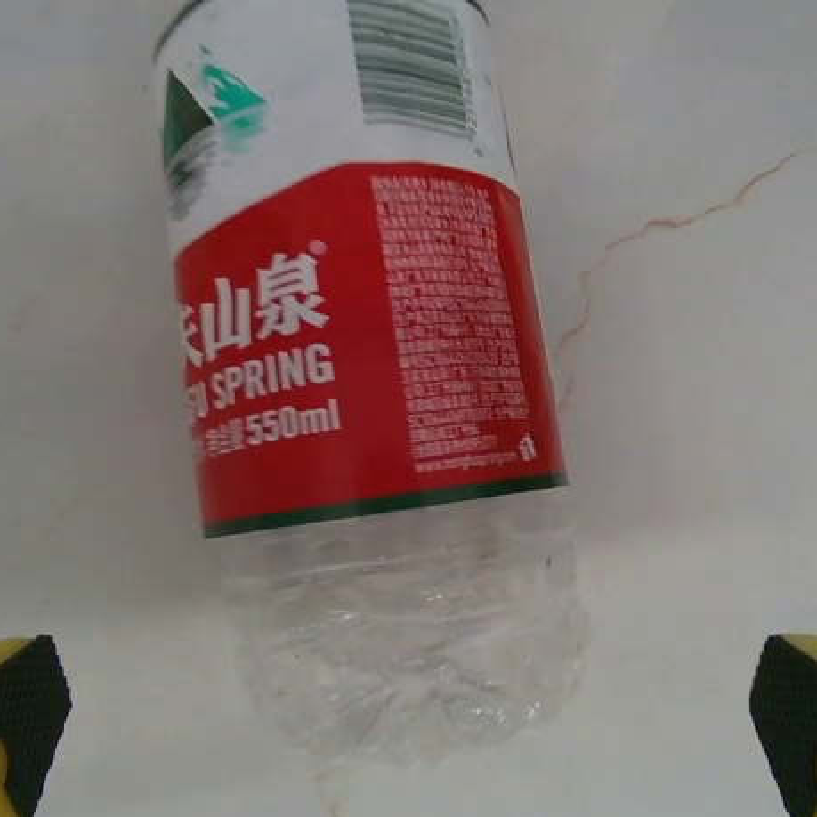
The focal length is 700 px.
**Question:** Sideways and up-down adjustment to point the claw at the green mountain logo?
**Answer:** 33 millimeters left, then 67 millimeters up

**Question:** Sideways adjustment for the barcode?
**Answer:** 2 millimeters right

**Question:** in the cam frame, jaws up or down toward the barcode
**Answer:** up

**Question:** Along the gripper's pointing direction, how far is the fingertip plane from the green mountain logo?
**Answer:** ~57 millimeters

**Question:** What distance along the pointing axis separates the jaws from the barcode?
**Answer:** ~61 millimeters

